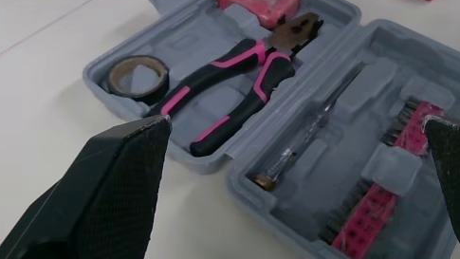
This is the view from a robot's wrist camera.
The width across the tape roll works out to 4.5 centimeters.
